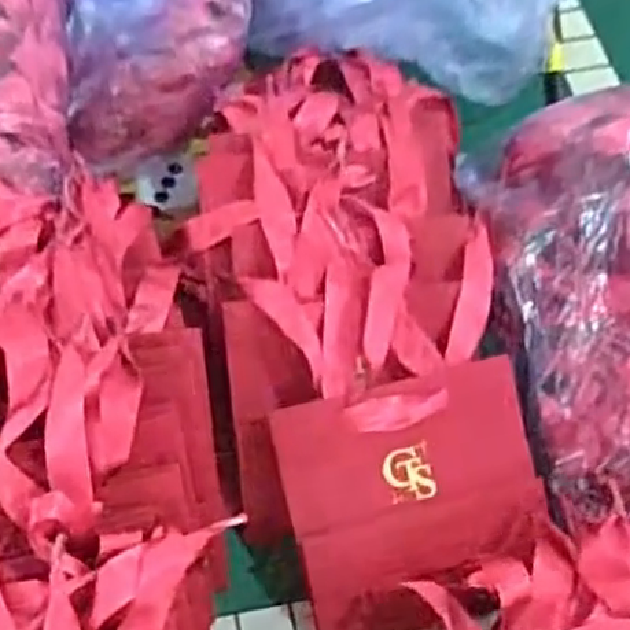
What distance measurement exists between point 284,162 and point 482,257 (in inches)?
4.93

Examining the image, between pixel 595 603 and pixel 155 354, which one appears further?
pixel 155 354

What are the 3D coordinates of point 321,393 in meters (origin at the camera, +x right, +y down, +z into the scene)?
(0.004, 0.044, 0.492)

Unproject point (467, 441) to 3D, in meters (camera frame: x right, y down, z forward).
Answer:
(0.084, 0.071, 0.498)

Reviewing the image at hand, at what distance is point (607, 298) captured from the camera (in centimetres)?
51.1

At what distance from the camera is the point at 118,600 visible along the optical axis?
0.367 meters

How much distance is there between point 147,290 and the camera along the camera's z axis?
49.8 cm

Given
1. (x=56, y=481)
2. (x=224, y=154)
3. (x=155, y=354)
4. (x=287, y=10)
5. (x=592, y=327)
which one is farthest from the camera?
(x=287, y=10)

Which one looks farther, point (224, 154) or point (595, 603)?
point (224, 154)

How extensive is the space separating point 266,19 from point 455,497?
37.4 cm

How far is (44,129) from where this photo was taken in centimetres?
55.2

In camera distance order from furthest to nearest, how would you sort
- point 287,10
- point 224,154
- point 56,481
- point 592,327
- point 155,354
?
1. point 287,10
2. point 224,154
3. point 592,327
4. point 155,354
5. point 56,481

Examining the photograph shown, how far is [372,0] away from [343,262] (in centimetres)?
20.1

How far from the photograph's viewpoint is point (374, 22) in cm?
63.9

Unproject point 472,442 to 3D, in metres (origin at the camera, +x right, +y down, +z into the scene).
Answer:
(0.087, 0.071, 0.498)

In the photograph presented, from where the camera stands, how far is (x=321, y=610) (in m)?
0.479

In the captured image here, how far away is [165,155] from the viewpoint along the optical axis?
2.160 ft

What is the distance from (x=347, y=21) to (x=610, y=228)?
23.9 centimetres

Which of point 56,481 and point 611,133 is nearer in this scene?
point 56,481

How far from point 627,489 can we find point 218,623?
0.777 ft

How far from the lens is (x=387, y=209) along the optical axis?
547mm

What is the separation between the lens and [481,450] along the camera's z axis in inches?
19.53

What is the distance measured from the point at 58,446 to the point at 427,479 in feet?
0.671
